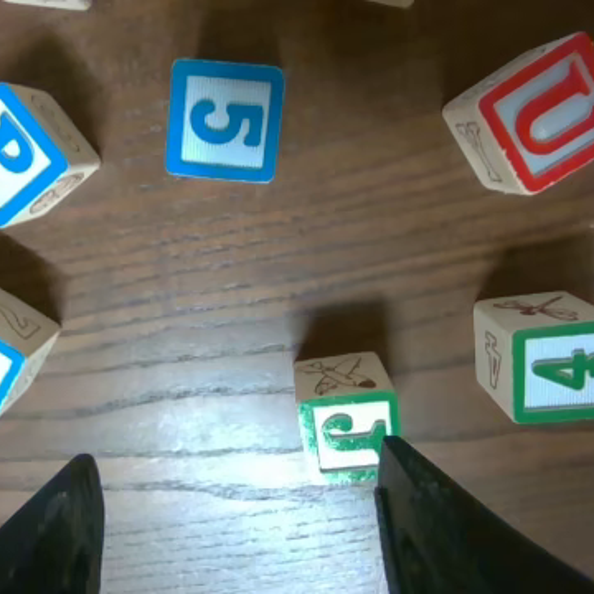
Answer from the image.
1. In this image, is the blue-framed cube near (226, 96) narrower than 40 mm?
Yes
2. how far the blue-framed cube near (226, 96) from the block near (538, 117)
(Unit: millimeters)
Roughly 80 mm
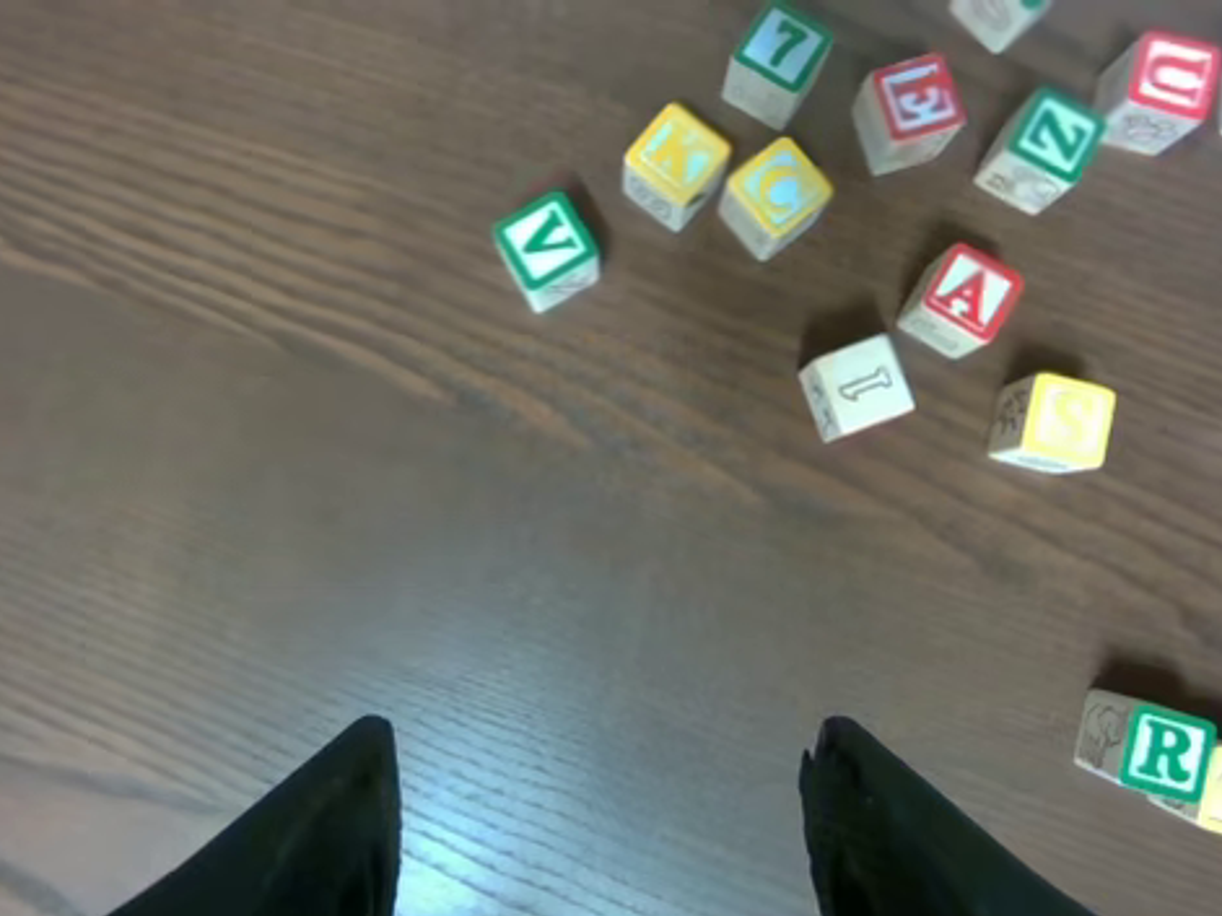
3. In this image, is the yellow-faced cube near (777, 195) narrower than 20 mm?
No
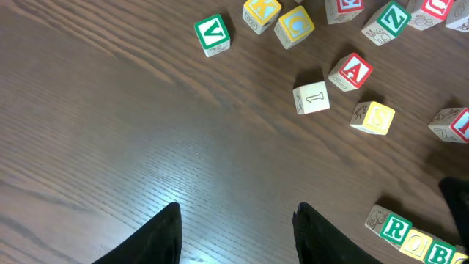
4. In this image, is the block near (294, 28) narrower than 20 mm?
No
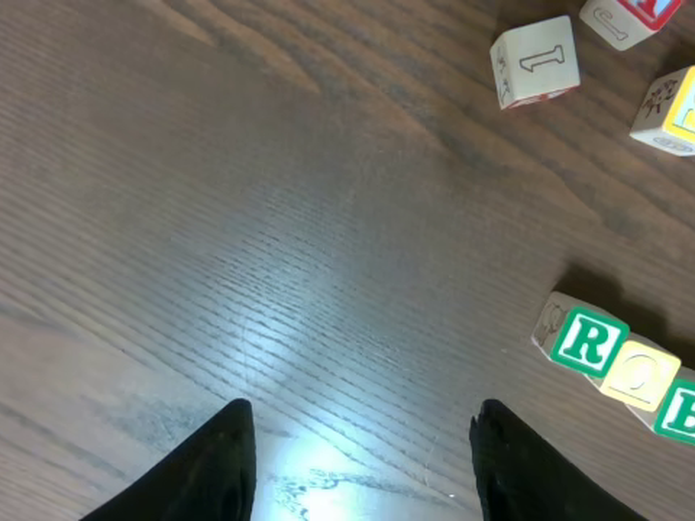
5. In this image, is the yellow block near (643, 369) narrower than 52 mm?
Yes
